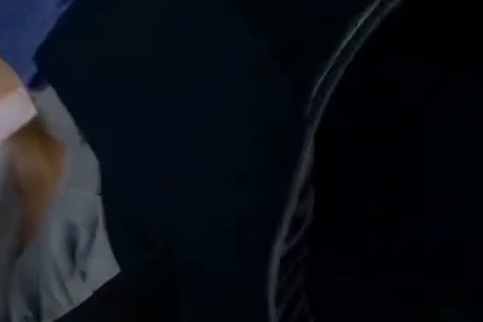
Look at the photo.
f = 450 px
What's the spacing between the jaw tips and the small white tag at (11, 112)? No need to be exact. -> 20 cm.
